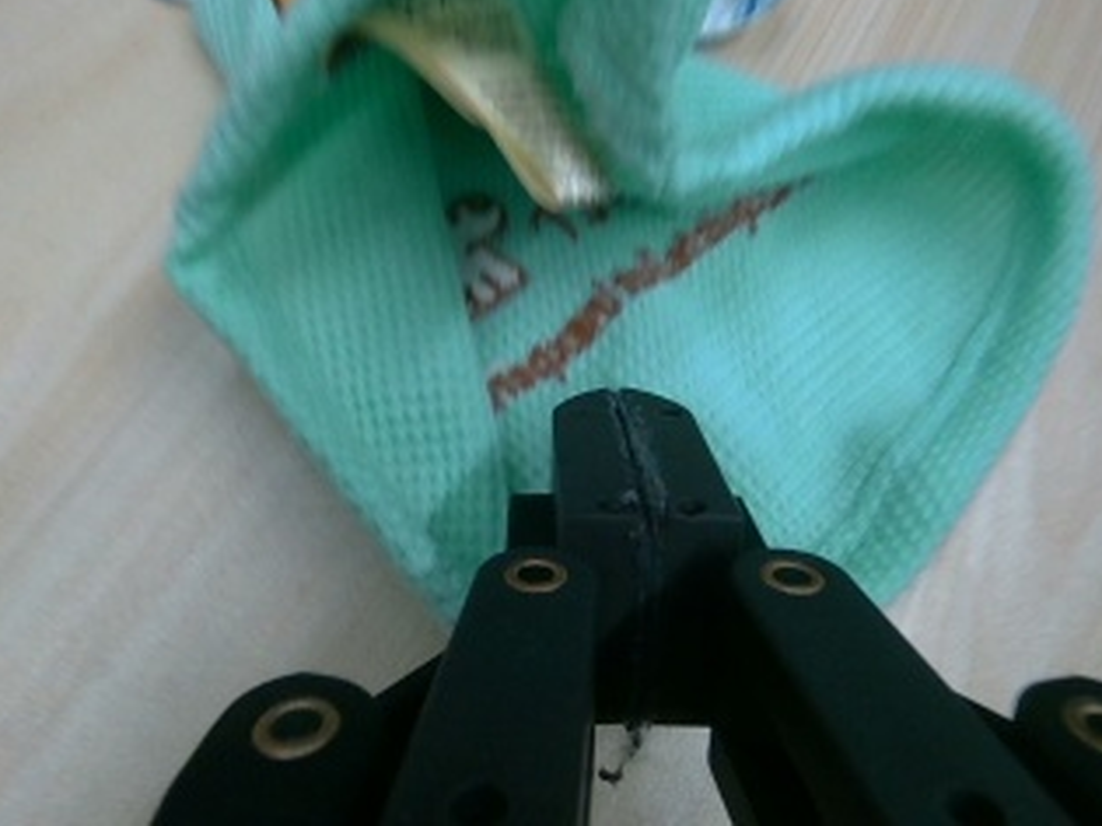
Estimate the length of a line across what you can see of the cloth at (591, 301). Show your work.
Physical size ≈ 13.0 cm
Endpoints: (190, 301), (1075, 301)
Size in the image = 1075 − 190 = 885 px
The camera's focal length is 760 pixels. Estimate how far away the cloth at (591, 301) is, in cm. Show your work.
Depth = focal length × physical size ÷ size in the image = 760 × 13.0 ÷ 885 = 11.2 cm
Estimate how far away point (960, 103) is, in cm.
11.7
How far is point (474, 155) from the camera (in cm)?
11.5
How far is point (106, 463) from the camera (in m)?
0.113
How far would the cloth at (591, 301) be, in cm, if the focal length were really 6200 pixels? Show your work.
Depth = focal length × physical size ÷ size in the image = 6200 × 13.0 ÷ 885 = 91.1 cm
